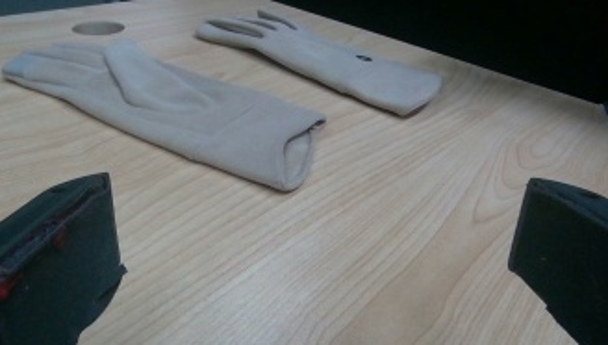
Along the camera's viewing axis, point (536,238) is 3.5 in out.
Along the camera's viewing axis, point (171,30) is 16.2 in out.
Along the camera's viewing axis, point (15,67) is 11.1 in out.
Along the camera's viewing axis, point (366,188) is 8.9 in out.
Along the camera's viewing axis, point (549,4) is 15.9 in out.
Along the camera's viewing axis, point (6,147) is 8.4 in out.
